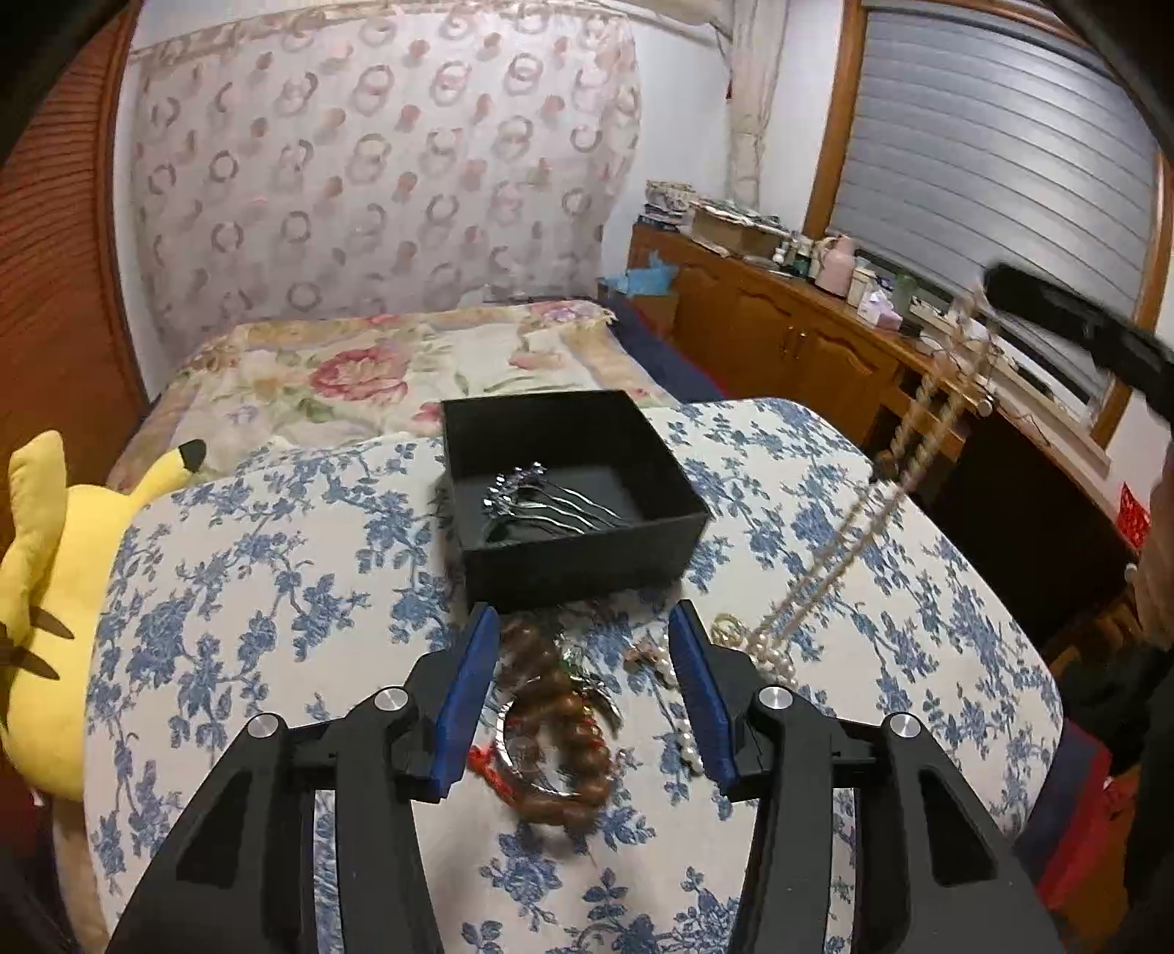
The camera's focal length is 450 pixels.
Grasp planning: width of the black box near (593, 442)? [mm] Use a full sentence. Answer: The real-world width of the black box near (593, 442) is close to 144 mm.
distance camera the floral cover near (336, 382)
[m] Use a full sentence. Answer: Measured from the camera, the floral cover near (336, 382) is 0.907 m away.
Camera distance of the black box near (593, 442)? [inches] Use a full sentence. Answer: The distance between the lens and the black box near (593, 442) is 12.7 in.
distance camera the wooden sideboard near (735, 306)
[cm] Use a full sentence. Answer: In this image, the depth of the wooden sideboard near (735, 306) is roughly 157.4 cm.
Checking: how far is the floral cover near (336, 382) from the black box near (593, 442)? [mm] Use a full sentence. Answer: The Euclidean distance from the floral cover near (336, 382) to the black box near (593, 442) measures 858 mm.
